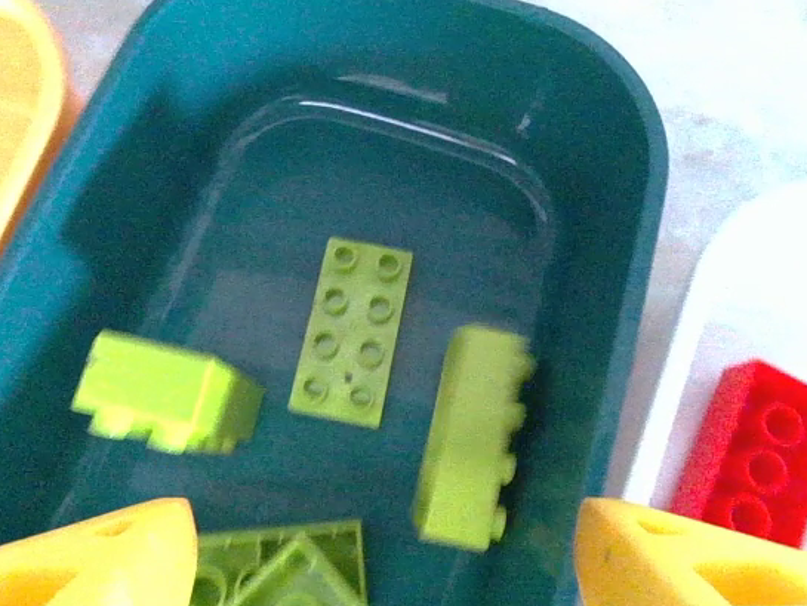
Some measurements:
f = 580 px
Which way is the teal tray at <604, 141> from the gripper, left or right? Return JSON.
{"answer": "right"}

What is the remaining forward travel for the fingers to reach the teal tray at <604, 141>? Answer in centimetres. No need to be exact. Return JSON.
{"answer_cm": 12}

